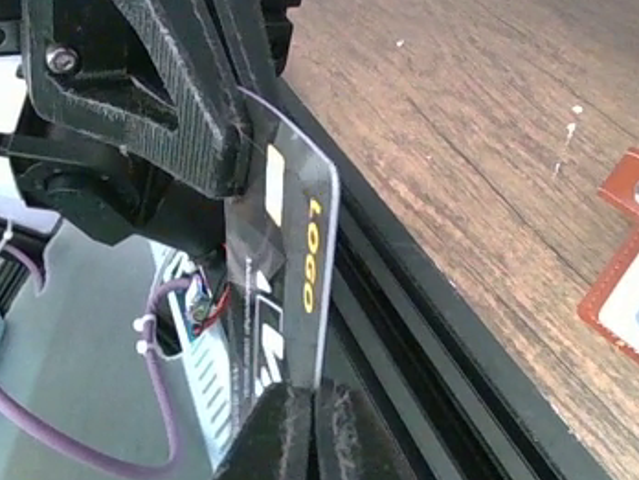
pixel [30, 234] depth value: 76 centimetres.
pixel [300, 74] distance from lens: 48 centimetres.
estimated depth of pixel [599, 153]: 28 centimetres.
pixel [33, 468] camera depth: 59 centimetres.
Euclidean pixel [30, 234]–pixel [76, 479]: 32 centimetres.
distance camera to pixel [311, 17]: 50 centimetres.
